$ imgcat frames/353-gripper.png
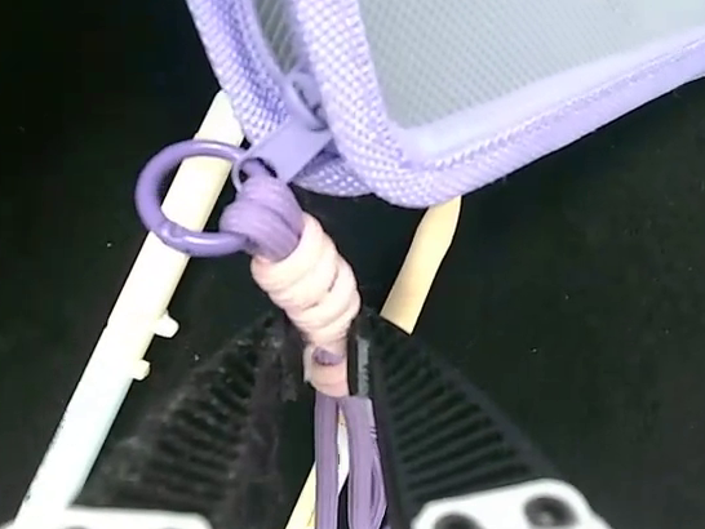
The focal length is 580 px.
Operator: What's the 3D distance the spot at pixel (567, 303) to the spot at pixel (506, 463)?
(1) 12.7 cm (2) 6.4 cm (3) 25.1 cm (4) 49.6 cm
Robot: 1
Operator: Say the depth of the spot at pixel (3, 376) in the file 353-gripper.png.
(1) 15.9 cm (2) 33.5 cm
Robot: 1
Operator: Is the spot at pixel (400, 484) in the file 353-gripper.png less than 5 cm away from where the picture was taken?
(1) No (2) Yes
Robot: 1
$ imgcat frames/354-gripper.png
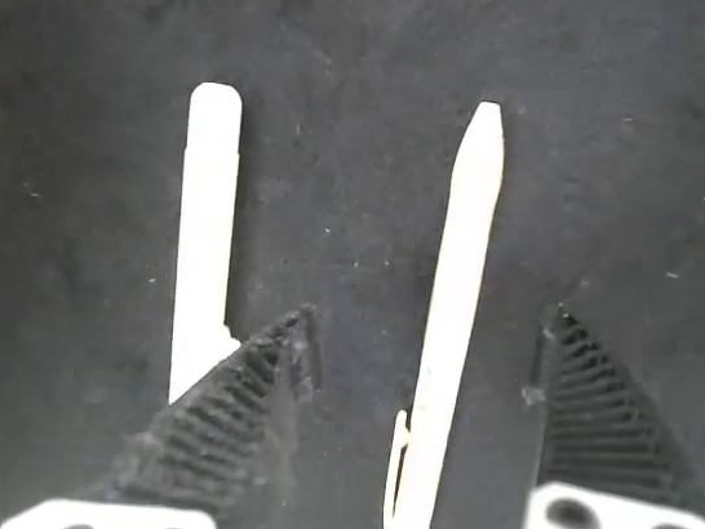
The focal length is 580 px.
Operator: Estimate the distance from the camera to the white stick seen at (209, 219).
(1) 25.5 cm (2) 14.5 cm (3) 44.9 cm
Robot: 2
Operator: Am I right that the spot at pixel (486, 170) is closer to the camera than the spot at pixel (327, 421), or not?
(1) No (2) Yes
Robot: 2
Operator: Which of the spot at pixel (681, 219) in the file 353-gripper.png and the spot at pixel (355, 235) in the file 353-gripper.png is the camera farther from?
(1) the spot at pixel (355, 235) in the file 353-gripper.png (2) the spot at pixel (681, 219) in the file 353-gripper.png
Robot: 2
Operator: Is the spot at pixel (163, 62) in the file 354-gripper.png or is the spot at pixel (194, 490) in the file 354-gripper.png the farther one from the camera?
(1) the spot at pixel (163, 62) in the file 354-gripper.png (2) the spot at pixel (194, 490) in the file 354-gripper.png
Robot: 1
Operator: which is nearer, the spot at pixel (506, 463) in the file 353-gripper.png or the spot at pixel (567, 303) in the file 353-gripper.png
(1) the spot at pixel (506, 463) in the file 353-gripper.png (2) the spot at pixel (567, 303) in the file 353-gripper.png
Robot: 1
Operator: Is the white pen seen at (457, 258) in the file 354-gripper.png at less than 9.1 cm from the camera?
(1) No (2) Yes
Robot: 1
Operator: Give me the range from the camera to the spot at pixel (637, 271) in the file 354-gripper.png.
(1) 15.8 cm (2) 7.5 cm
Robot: 1
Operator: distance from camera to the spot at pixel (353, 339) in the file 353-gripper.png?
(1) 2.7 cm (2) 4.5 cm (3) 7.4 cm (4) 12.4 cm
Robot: 4
